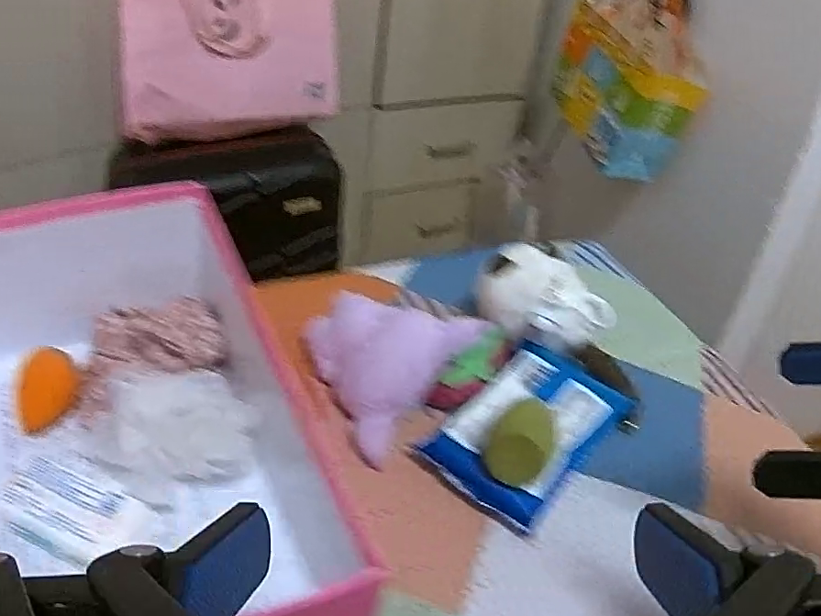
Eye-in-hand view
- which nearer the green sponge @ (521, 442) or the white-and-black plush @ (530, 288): The green sponge
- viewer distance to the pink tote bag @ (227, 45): 86 cm
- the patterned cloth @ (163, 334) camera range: 38 cm
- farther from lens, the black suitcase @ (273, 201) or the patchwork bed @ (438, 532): The black suitcase
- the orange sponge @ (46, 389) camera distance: 35 cm
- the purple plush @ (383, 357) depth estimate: 39 cm
